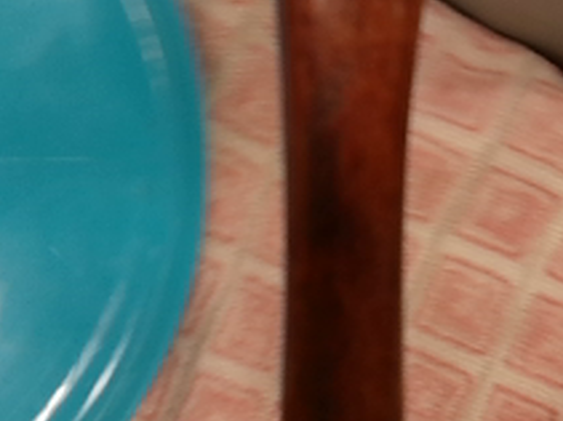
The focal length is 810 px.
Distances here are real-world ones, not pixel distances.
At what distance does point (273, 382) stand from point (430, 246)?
0.151 feet

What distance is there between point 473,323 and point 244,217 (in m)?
0.056

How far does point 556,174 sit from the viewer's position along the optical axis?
17.8 cm

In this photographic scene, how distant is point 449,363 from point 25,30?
115 millimetres

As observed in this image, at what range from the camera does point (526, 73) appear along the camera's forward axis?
0.180 meters

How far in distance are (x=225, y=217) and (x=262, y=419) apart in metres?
0.046

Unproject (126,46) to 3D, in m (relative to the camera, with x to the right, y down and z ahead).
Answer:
(-0.031, -0.033, 0.163)

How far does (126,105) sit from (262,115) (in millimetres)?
29

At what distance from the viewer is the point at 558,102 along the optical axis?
0.580ft

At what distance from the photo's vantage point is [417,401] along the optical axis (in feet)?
0.601

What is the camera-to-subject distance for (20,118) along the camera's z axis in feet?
0.538

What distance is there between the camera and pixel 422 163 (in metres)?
0.178

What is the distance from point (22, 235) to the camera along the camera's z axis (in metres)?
0.167

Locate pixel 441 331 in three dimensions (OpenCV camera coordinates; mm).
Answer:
(35, 27, 183)

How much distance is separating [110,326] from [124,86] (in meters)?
0.050

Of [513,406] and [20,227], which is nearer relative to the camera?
[20,227]

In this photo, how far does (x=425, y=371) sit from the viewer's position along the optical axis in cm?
18.3

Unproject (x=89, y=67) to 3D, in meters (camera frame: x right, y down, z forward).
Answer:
(-0.039, -0.029, 0.164)

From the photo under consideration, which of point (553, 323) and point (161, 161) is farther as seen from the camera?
point (553, 323)

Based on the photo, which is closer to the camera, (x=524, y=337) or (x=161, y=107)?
(x=161, y=107)

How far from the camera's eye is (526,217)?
181 millimetres
